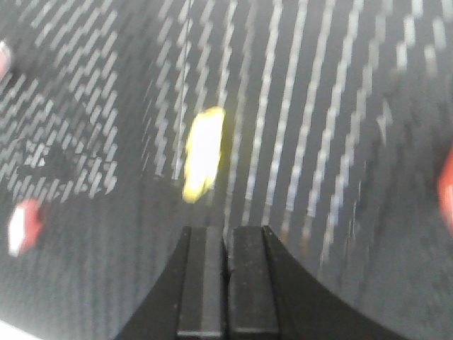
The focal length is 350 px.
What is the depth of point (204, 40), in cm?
26.0
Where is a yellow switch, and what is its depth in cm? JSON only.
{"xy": [204, 151], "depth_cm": 25.0}
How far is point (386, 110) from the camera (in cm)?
23.0
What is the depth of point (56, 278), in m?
0.383
